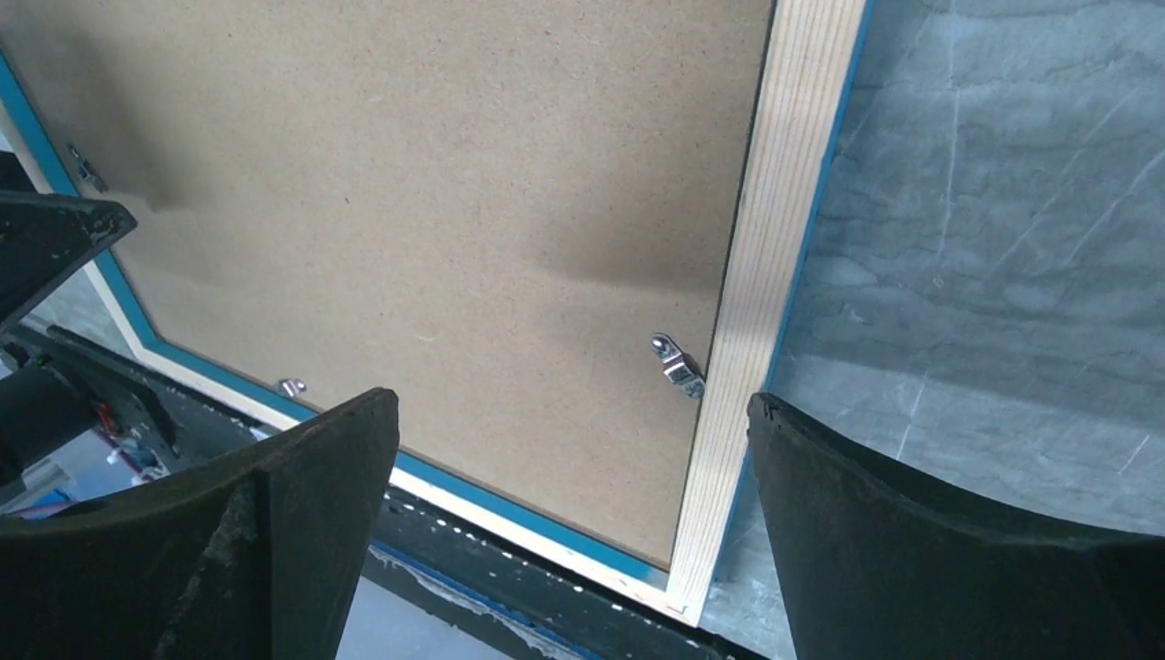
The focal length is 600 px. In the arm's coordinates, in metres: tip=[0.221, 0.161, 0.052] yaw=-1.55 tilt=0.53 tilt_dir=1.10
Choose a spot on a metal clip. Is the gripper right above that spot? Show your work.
Metal clip: at (682, 370)
Spot straight below the gripper: (635, 322)
Error right in the image ≈ 0.016 m
Error up in the image ≈ -0.011 m
Image right, in the arm's axes = (cos(yaw), sin(yaw)) = (cos(-1.55), sin(-1.55)) = (0.021, -1.000)
Image up, in the arm's axes = (-sin(yaw), cos(yaw)) = (1.000, 0.021)
Move = error right * image right + error up * image up = 0.016 * (0.021, -1.000) + (-0.011) * (1.000, 0.021) = (-0.011, -0.016) m
Target = tip + move = (0.221, 0.161) + (-0.011, -0.016) = (0.210, 0.145) m
Length of the move = sqrt((-0.011)^2 + (-0.016)^2) = 0.019 m
Lined up (within 0.02 m)? 0.019 < 0.02, so yes
